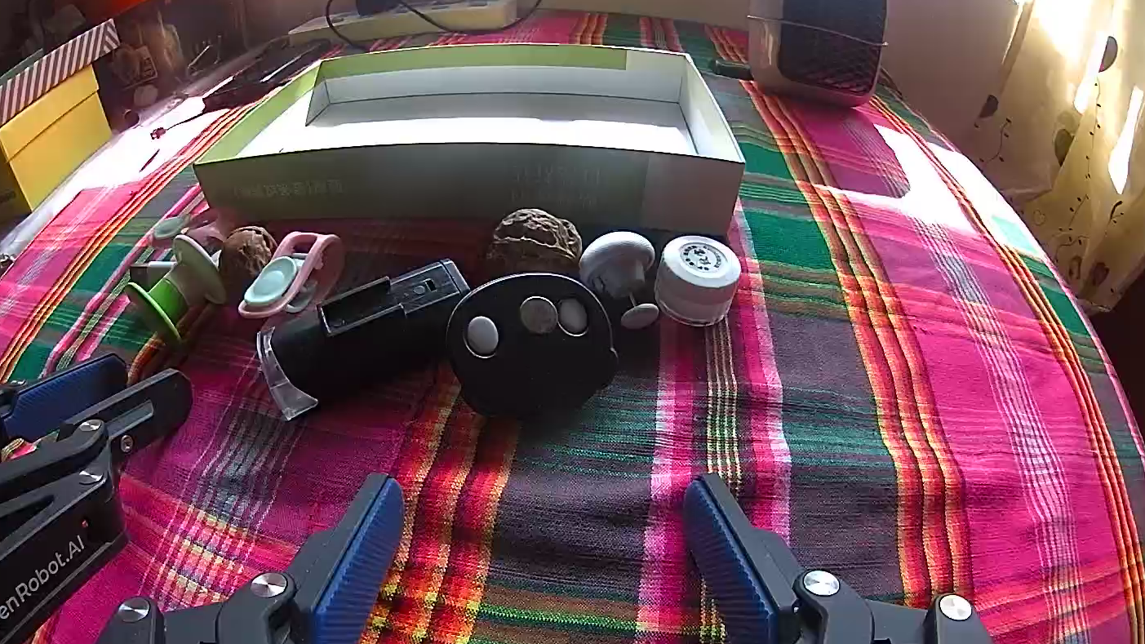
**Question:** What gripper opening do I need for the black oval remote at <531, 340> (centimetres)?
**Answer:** ~4.6 cm

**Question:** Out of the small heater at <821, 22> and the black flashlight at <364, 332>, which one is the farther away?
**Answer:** the small heater

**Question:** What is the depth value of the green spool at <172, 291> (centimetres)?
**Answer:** ~14.6 cm

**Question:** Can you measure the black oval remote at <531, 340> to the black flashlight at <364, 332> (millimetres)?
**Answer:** ~47 mm

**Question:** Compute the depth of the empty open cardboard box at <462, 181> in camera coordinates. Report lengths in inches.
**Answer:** ~7.3 in

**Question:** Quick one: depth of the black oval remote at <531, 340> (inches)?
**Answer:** ~5.3 in

